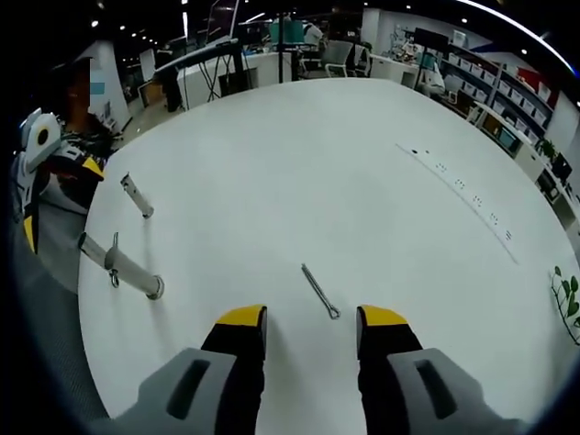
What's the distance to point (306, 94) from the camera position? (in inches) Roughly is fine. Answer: 17 inches
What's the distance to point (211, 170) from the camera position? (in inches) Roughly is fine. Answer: 10 inches
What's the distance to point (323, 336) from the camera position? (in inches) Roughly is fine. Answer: 5 inches
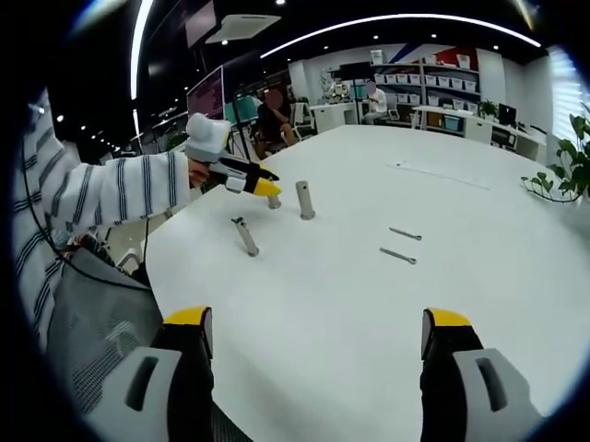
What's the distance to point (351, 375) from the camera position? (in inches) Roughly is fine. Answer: 5 inches
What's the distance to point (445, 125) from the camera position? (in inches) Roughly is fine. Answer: 128 inches
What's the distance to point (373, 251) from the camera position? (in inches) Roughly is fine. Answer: 10 inches
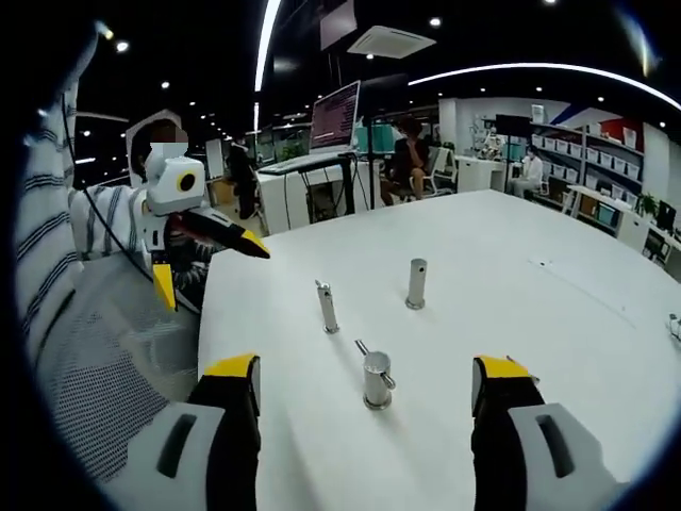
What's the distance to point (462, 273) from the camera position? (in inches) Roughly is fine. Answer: 14 inches
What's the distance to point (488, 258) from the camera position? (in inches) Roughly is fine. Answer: 15 inches
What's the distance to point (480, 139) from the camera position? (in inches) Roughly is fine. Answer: 175 inches
